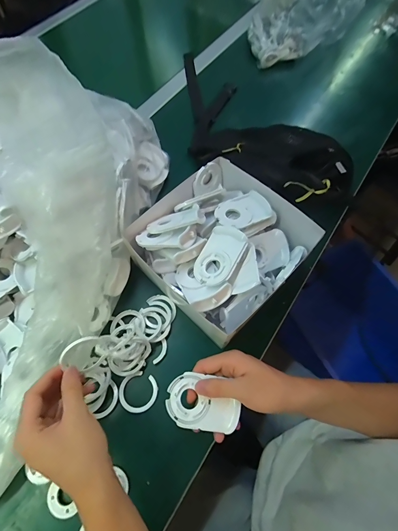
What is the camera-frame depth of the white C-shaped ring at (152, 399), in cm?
38.0
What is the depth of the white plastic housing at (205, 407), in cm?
32.1
